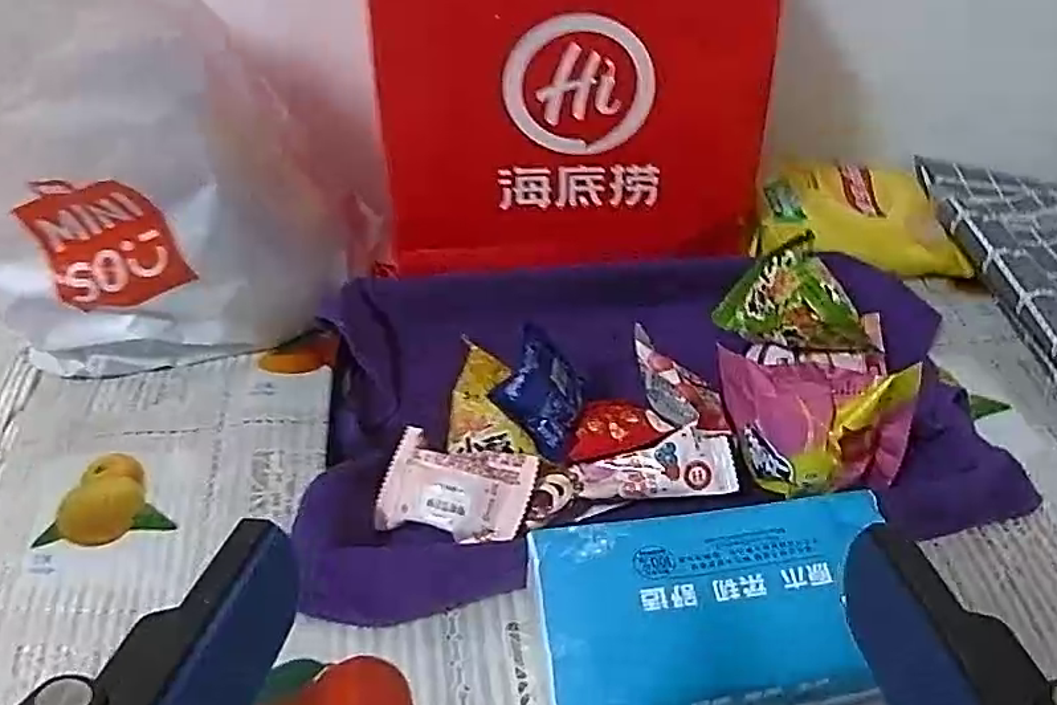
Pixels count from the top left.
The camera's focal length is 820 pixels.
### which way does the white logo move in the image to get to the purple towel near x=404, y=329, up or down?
Down.

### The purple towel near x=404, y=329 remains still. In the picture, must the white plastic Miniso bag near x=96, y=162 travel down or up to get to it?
Down.

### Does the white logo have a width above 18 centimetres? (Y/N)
N.

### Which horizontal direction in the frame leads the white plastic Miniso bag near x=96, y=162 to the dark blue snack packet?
Right.

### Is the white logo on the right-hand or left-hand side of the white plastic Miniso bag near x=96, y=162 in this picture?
Right.

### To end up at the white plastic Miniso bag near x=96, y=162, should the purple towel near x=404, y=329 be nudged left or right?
Left.

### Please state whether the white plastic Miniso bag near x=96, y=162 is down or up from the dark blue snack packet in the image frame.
Up.

